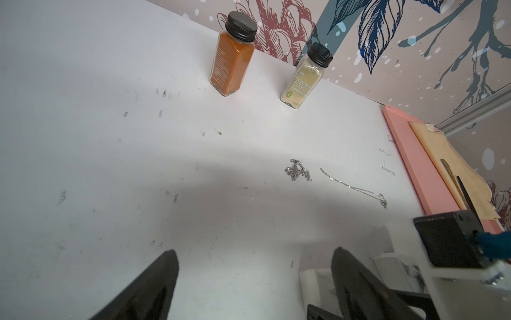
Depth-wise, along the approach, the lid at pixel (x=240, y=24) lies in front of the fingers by 8.7 in.
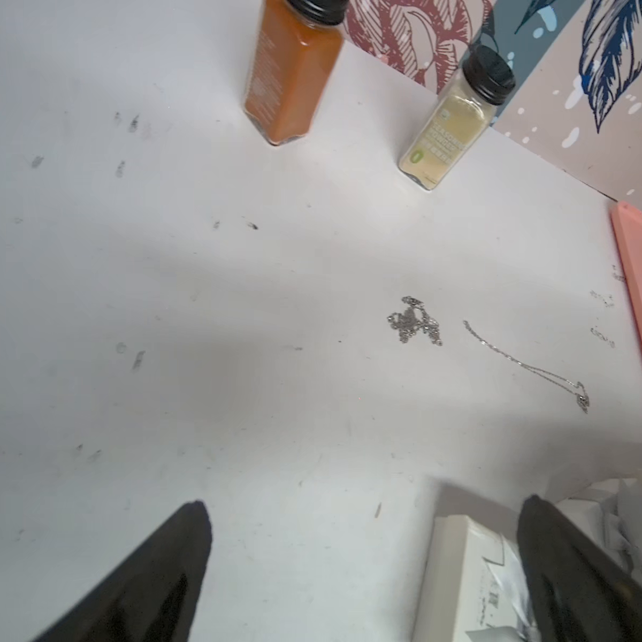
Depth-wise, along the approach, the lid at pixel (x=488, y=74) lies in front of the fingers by 9.9 in.
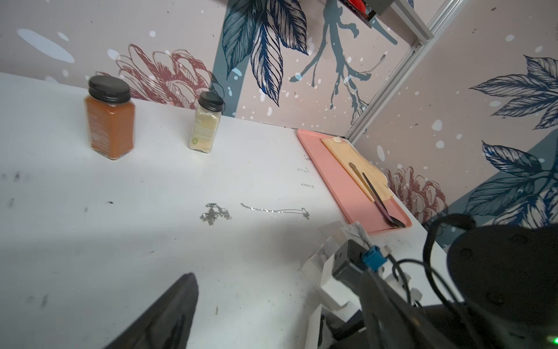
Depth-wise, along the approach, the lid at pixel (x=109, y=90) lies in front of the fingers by 8.0 in.
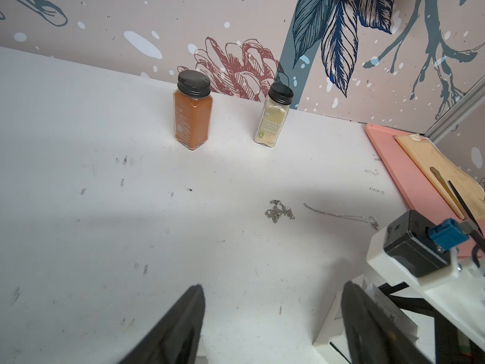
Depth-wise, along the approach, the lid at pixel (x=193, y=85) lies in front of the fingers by 9.2 in.
